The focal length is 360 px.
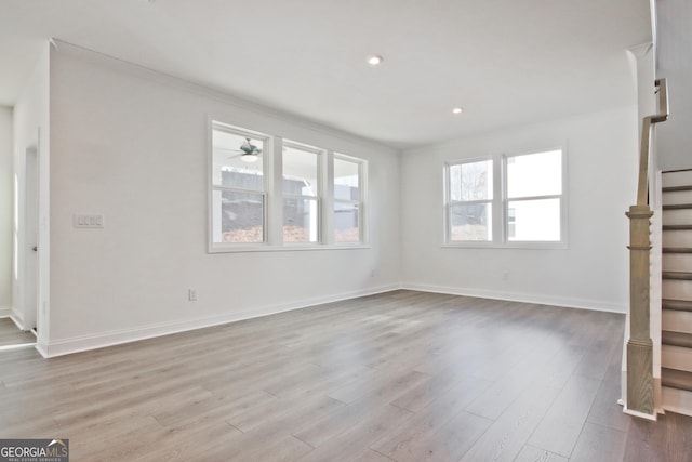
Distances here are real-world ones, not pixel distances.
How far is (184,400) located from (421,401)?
1.46m

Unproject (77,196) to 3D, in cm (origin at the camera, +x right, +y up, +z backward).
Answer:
(-239, 31, -321)

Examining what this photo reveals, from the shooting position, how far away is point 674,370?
2.16 metres

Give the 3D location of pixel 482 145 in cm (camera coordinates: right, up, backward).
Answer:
(227, 142, -597)

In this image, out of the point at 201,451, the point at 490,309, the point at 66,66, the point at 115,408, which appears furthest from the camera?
the point at 490,309

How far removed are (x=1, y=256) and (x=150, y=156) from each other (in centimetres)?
277

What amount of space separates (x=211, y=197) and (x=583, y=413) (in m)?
3.84

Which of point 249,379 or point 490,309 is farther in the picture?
point 490,309

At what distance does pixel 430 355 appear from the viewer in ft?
10.0

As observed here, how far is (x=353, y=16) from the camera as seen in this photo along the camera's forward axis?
2.76 m

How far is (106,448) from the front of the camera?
1.72 meters

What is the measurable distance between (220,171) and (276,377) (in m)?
2.71

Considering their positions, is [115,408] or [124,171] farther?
[124,171]

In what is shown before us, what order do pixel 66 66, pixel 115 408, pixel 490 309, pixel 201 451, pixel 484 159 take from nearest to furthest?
pixel 201 451, pixel 115 408, pixel 66 66, pixel 490 309, pixel 484 159

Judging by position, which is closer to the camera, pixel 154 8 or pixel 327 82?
pixel 154 8

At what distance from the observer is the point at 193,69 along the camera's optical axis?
362 cm

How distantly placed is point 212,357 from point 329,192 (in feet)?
10.6

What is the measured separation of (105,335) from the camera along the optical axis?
10.9 ft

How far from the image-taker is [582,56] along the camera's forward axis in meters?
3.38

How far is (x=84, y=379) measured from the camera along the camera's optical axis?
2.57 meters

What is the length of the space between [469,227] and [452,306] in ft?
5.51

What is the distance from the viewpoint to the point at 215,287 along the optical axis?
4.16m

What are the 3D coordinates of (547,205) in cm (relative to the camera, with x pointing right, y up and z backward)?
(301, 39, -537)
